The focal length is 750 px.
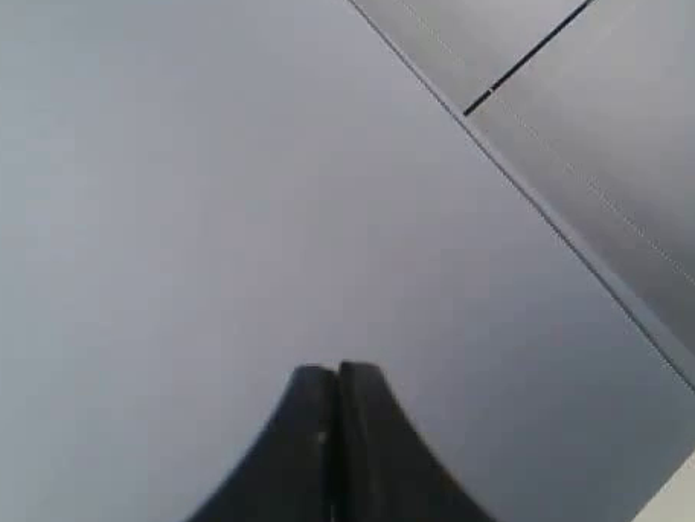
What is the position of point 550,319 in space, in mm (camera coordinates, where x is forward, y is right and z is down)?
(807, 216, 62)

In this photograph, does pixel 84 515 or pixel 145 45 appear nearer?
pixel 84 515

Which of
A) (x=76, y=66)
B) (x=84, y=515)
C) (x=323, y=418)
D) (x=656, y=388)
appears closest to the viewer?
(x=323, y=418)

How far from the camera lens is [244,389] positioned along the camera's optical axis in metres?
0.714

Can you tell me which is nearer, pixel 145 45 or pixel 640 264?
pixel 145 45

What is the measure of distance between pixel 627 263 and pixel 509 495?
12.05 inches

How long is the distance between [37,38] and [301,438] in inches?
30.26

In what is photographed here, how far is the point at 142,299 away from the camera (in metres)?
0.713

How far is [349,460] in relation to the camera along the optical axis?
3.61 inches

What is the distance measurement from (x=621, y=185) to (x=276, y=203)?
41.9 cm

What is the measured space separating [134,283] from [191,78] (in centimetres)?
21.9

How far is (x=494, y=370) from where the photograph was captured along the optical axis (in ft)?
2.593

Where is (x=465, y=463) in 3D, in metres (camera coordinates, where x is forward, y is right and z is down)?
(0.776, 0.119, 0.203)

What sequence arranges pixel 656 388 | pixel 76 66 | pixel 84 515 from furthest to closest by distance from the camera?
pixel 656 388
pixel 76 66
pixel 84 515

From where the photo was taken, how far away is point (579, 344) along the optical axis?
0.819 m

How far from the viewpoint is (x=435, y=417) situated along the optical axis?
776mm

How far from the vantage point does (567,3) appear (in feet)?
2.996

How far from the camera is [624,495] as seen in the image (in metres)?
0.820

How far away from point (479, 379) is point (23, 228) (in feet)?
1.554

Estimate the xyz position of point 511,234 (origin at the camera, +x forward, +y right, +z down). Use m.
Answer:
(0.800, 0.174, -0.029)

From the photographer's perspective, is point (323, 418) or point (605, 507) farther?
point (605, 507)

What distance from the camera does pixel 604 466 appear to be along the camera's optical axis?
81.7 centimetres

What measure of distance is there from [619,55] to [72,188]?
0.640 metres
